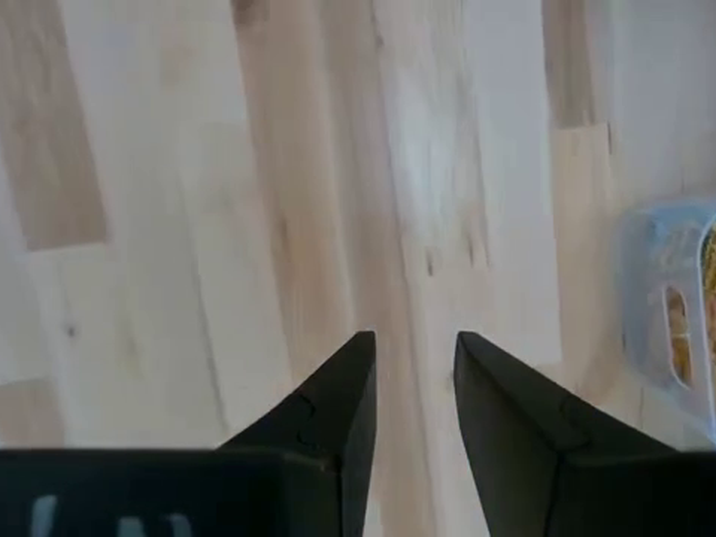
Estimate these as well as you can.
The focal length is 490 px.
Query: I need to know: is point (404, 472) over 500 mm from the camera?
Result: No.
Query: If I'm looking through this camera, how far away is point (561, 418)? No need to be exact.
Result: 7 cm.
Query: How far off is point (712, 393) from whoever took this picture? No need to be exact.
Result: 24 cm.
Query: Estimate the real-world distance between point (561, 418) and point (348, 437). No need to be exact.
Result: 3 cm.
